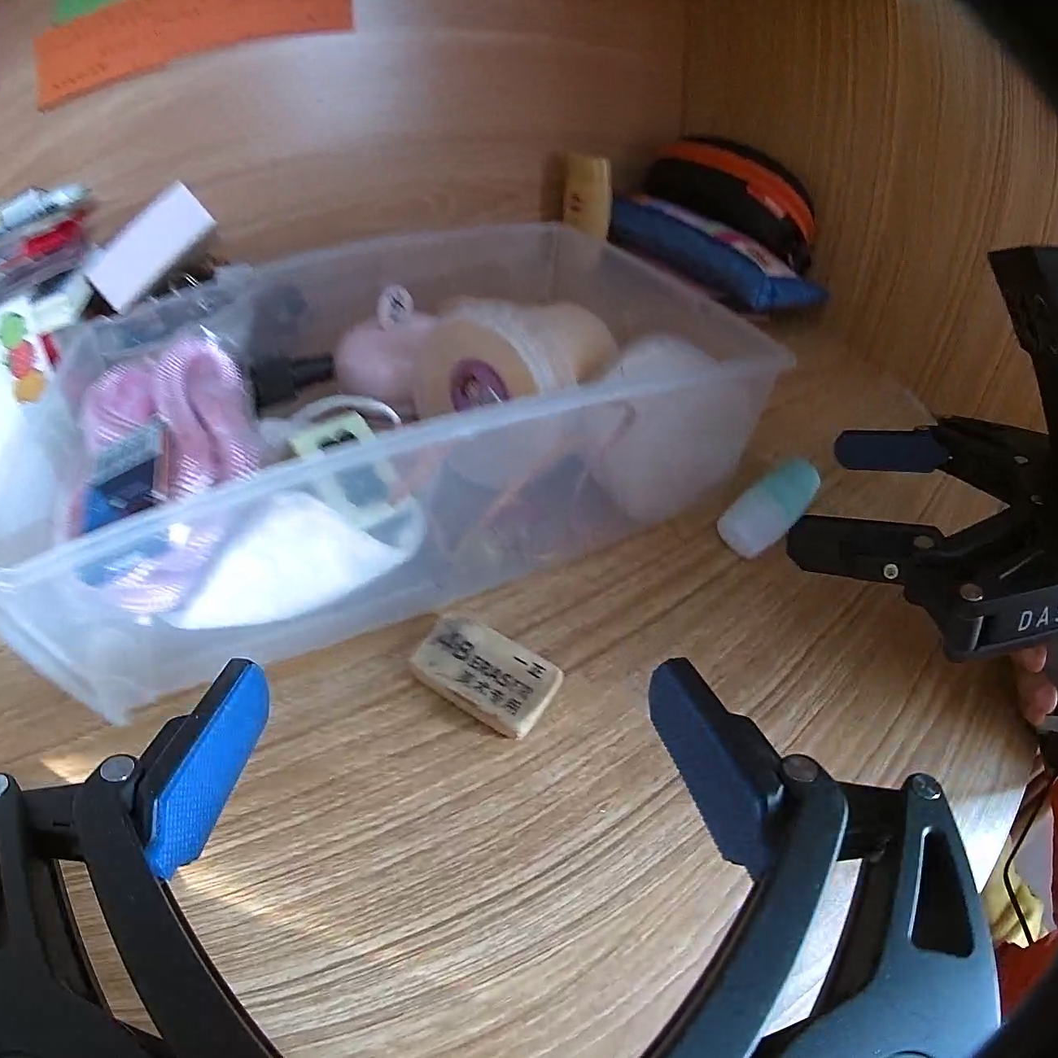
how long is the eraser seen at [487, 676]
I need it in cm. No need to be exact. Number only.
4
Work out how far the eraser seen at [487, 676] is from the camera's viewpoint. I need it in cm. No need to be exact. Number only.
14
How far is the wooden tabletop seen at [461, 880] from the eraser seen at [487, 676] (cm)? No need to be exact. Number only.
6
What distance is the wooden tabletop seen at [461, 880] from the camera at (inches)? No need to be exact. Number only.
4
